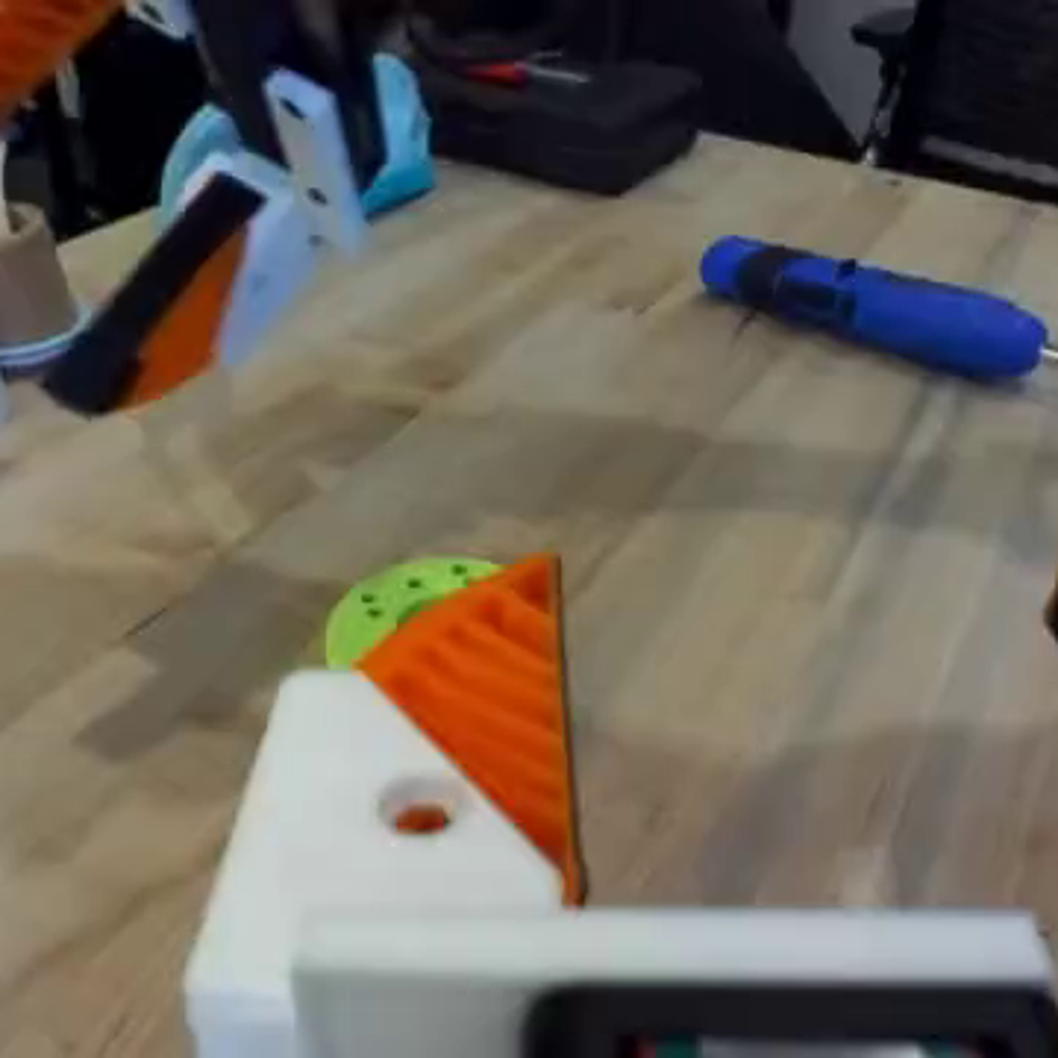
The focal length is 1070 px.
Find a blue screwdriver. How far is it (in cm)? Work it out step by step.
Location: (956, 327)
Edges: (882, 347), (899, 275)
Apparent size = sqrt((899 - 882)^2 + (347 - 275)^2) = 74 px
Actual size ≈ 4.1 cm
Distance from the camera = focal length * actual size / apparent size = 1070 * 4.1 / 74 = 59.3 cm
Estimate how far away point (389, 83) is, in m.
0.75
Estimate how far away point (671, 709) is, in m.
0.40
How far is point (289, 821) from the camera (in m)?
0.11
